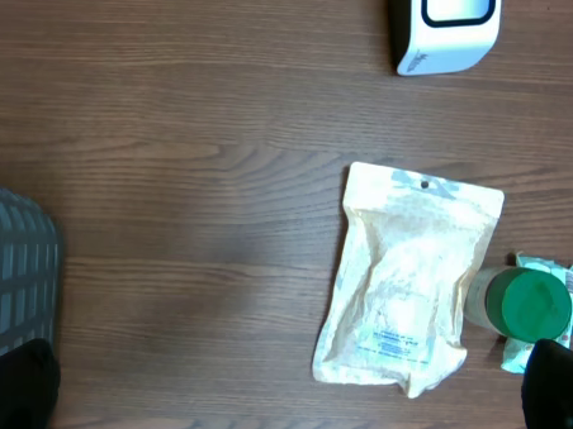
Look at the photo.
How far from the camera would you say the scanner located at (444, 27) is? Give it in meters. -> Approx. 0.395 meters.
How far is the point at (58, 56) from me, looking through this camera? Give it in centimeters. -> Approx. 41.6 centimeters.
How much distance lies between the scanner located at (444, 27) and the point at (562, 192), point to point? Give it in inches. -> Approx. 9.2 inches.
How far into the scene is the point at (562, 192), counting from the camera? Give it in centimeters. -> Approx. 47.0 centimeters.
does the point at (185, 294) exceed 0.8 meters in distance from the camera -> No.
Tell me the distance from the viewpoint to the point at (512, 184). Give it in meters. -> Approx. 0.464 meters.
